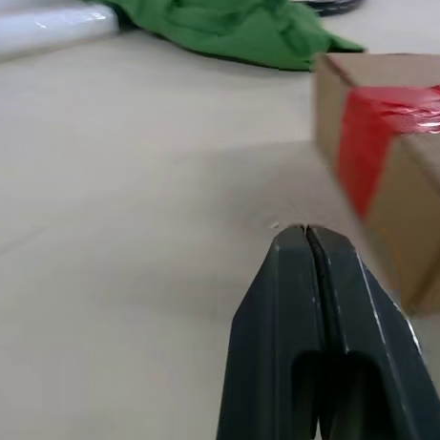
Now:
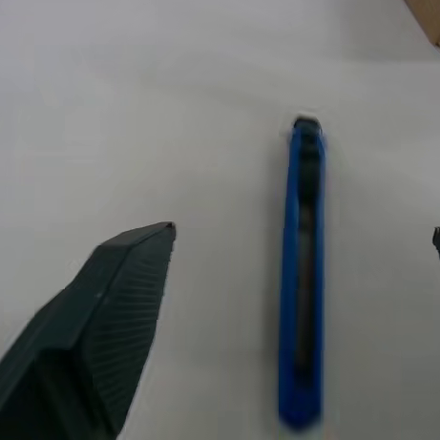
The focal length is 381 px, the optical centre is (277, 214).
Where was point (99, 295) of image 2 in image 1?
on the gripper
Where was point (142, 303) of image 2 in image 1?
on the gripper
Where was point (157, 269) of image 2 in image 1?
on the gripper
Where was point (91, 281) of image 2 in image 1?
on the gripper
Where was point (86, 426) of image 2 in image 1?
on the gripper
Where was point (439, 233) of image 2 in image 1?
on the gripper
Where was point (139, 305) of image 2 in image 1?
on the gripper
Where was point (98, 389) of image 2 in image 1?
on the gripper
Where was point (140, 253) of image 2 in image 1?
on the gripper
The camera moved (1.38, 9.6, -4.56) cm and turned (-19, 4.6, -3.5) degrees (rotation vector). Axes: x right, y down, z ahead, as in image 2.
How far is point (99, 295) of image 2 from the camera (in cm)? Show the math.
In image 1: it moves with the camera, so can't triangulate
Depth ≈ 6.2 cm
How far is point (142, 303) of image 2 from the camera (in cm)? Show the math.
In image 1: it moves with the camera, so can't triangulate
Depth ≈ 7.8 cm
